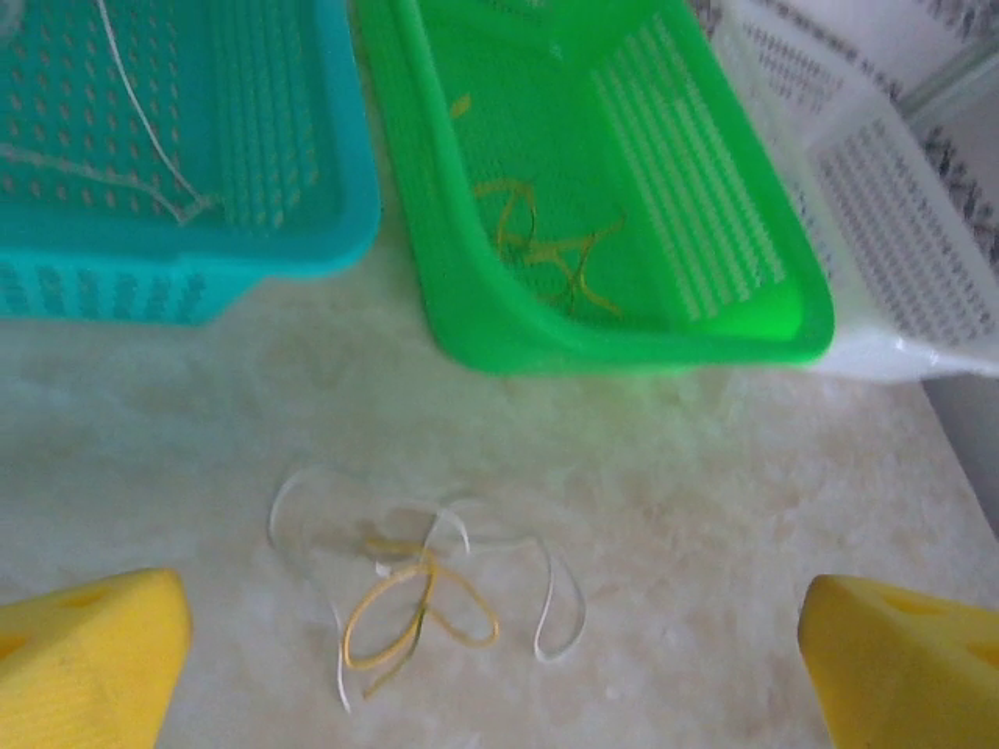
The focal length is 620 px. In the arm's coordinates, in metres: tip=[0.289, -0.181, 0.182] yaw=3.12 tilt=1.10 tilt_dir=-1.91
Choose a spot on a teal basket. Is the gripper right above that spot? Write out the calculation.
Teal basket: at (244, 85)
Where the gripper would land: (242, 684)
Gap right in the image ≈ -0.063 m
Gap up in the image ≈ 0.238 m
Image right, in the arm's axes = (cos(yaw), sin(yaw)) = (cos(3.12), sin(3.12)) = (-1.000, 0.022)
Image up, in the arm's axes = (-sin(yaw), cos(yaw)) = (-0.022, -1.000)
Move = gap right × image right + gap up × image up = -0.063 × (-1.000, 0.022) + 0.238 × (-0.022, -1.000) = (0.058, -0.239) m
Target = tip + move = (0.289, -0.181) + (0.058, -0.239) = (0.347, -0.420) m
Distance to move = √(0.058² + (-0.239)²) = 0.246 m
Lined up (within 0.02 m)? 0.246 ≥ 0.02, so no
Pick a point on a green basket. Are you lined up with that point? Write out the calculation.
Green basket: at (601, 219)
Where the gripper would land: (242, 684)
Gap right in the image ≈ 0.181 m
Gap up in the image ≈ 0.315 m
Image right, in the arm's axes = (cos(yaw), sin(yaw)) = (cos(3.12), sin(3.12)) = (-1.000, 0.022)
Image up, in the arm's axes = (-sin(yaw), cos(yaw)) = (-0.022, -1.000)
Move = gap right × image right + gap up × image up = 0.181 × (-1.000, 0.022) + 0.315 × (-0.022, -1.000) = (-0.188, -0.311) m
Target = tip + move = (0.289, -0.181) + (-0.188, -0.311) = (0.101, -0.492) m
Distance to move = √((-0.188)² + (-0.311)²) = 0.363 m
Lined up (within 0.02 m)? 0.363 ≥ 0.02, so no
